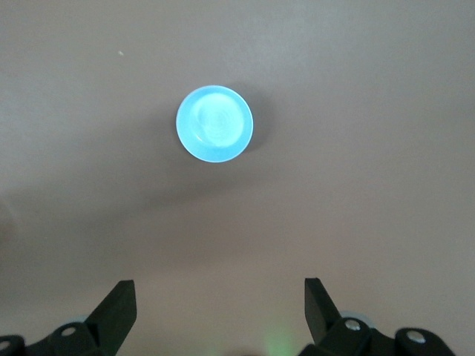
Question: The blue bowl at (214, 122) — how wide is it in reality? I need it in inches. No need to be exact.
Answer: Maybe 5 in.

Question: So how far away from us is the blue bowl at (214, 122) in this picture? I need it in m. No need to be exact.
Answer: That's 0.49 m.

